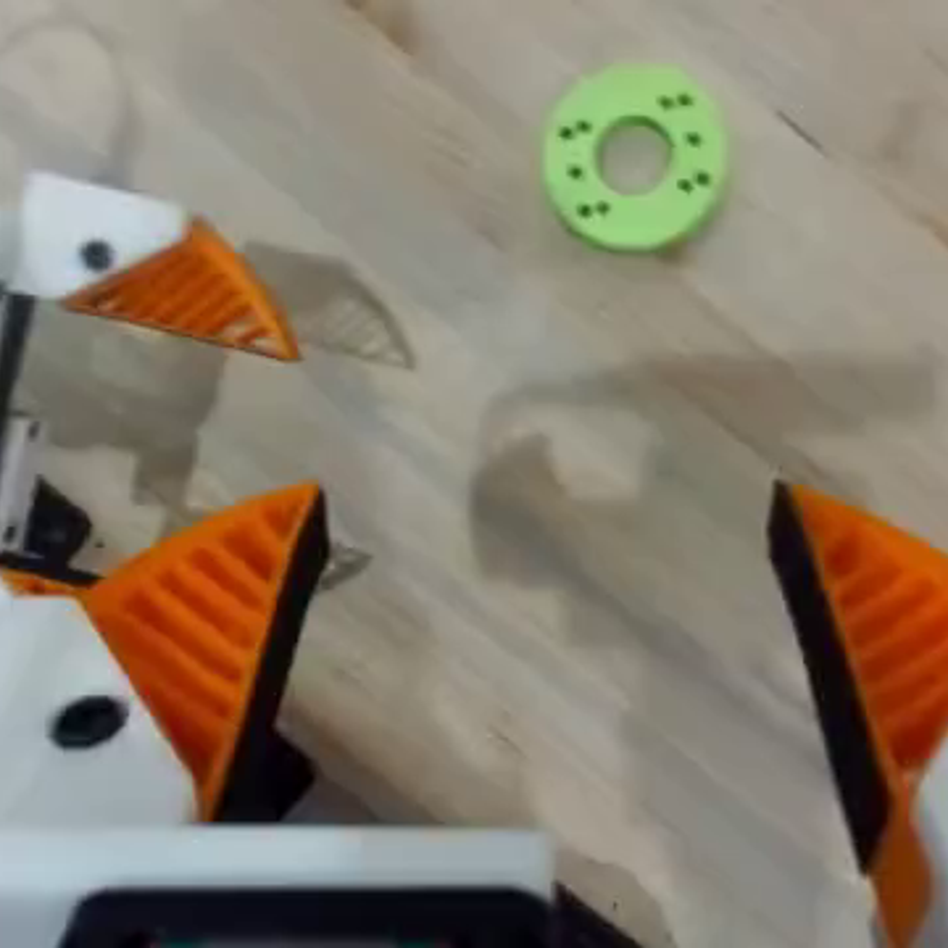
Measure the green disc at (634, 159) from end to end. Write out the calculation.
Actual span ≈ 8.6 cm
Opposite edges: (634, 64), (634, 248)
Span in the image = 248 − 64 = 184 px
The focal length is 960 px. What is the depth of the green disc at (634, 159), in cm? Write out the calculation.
Depth = focal length × actual span ÷ span in the image = 960 × 8.6 ÷ 184 = 44.9 cm
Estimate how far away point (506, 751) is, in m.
0.514
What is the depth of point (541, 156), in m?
0.479
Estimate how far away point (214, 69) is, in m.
0.484
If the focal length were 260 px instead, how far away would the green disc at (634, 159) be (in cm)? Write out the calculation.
Depth = focal length × actual span ÷ span in the image = 260 × 8.6 ÷ 184 = 12.2 cm
